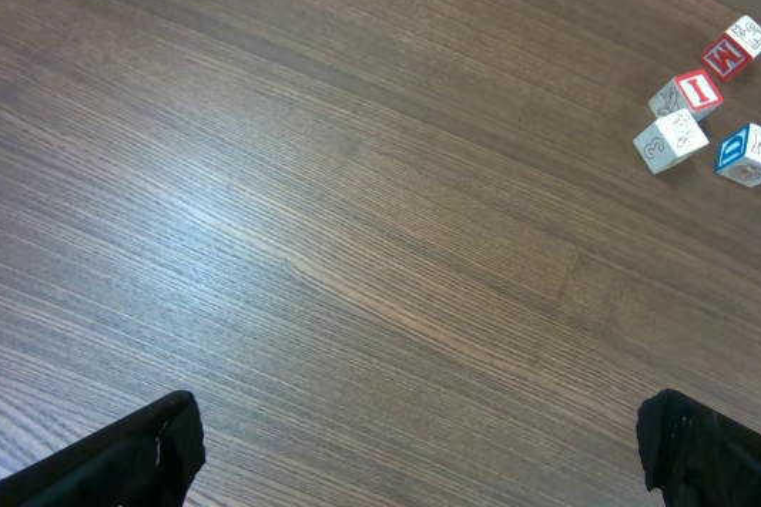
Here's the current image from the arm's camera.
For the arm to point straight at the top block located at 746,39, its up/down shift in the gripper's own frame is six centimetres up.
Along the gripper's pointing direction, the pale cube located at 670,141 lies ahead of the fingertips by twenty-four centimetres.
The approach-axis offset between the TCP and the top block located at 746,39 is thirty-two centimetres.
